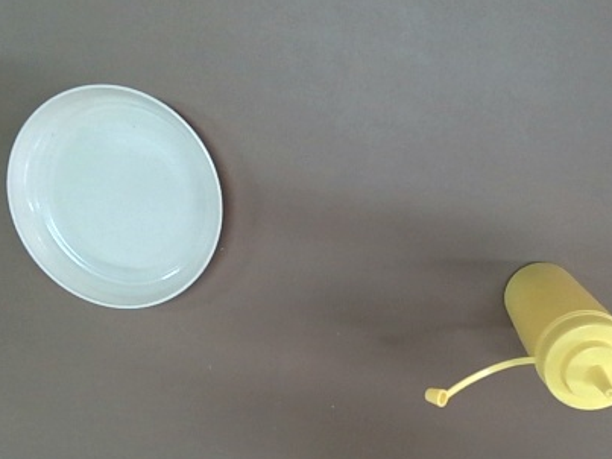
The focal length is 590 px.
The cream-white plate @ x=114, y=187 has a width of 19.7 centimeters.
The direct distance between the yellow squeeze bottle @ x=583, y=354 and the cream-white plate @ x=114, y=187 works out to 42.4 centimeters.
